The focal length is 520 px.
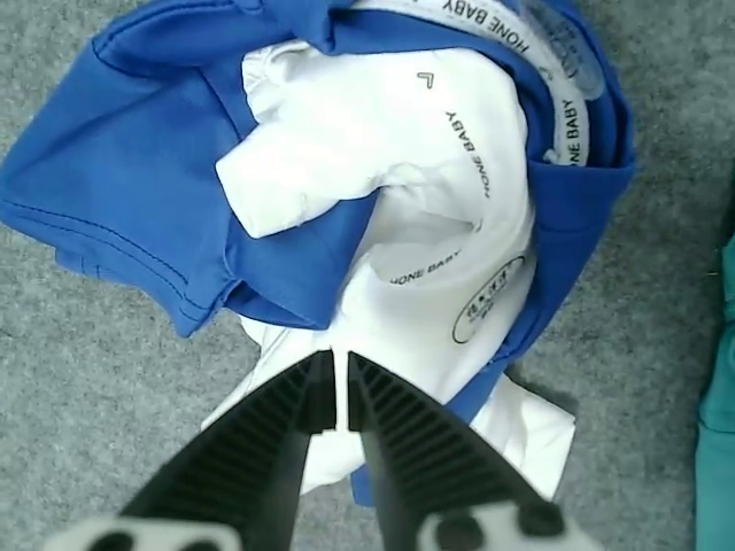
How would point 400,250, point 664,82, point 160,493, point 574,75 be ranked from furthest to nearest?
1. point 664,82
2. point 400,250
3. point 574,75
4. point 160,493

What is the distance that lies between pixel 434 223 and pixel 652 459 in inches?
5.70

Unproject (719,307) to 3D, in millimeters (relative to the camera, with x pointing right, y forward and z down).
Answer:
(145, 214, 12)

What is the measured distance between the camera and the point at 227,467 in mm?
89

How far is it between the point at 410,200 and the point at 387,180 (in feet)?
0.06

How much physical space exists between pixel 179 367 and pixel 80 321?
5.2cm

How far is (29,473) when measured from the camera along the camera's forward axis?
25.6 centimetres

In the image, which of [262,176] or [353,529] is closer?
[262,176]

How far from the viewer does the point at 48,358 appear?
0.813 feet

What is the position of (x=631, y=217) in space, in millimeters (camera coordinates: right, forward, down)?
(108, 213, -24)

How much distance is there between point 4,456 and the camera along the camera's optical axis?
257 millimetres

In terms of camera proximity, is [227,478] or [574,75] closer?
[227,478]

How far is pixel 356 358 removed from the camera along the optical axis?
12.7 centimetres

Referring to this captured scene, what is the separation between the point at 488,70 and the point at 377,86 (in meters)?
0.03

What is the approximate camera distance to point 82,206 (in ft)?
0.67

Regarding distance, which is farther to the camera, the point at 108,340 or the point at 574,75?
the point at 108,340

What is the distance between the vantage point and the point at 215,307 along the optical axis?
18.8 cm

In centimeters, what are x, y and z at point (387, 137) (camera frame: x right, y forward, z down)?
(0.6, 14.9, -4.0)

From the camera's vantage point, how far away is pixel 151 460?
0.25 meters

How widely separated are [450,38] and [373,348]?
0.09 meters

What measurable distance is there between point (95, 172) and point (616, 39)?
0.685ft

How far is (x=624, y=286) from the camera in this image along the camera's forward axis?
217 mm

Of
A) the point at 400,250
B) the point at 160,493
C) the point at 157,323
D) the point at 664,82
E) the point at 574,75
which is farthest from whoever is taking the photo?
the point at 157,323
